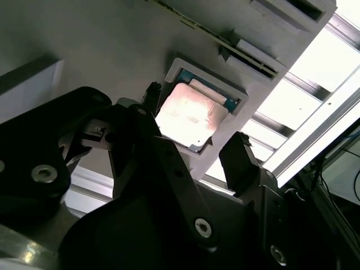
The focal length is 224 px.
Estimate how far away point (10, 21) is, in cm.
14.2
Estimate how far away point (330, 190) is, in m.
1.225
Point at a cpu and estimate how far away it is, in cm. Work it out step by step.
Location: (191, 115)
Endpoints: (164, 102), (213, 132)
Apparent span = sqrt((213 - 164)^2 + (132 - 102)^2) = 57 px
Real span: about 4.3 cm
Depth = focal length * real span / apparent span = 224 * 4.3 / 57 = 16.9 cm
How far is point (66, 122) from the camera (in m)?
0.082
